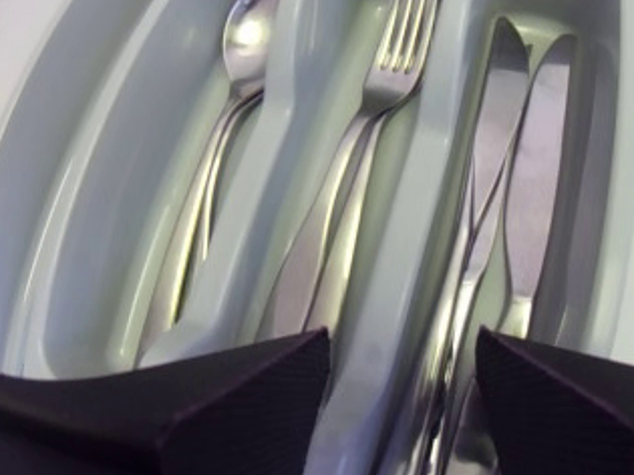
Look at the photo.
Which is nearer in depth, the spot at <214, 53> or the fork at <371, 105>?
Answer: fork at <371, 105>
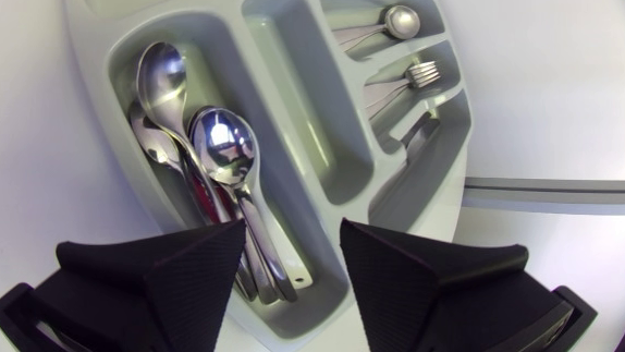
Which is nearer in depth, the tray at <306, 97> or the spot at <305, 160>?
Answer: spot at <305, 160>
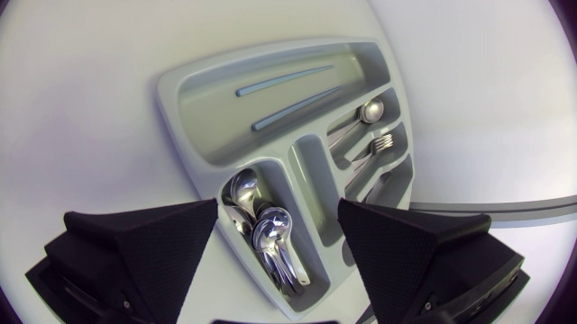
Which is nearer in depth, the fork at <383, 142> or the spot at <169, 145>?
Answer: spot at <169, 145>
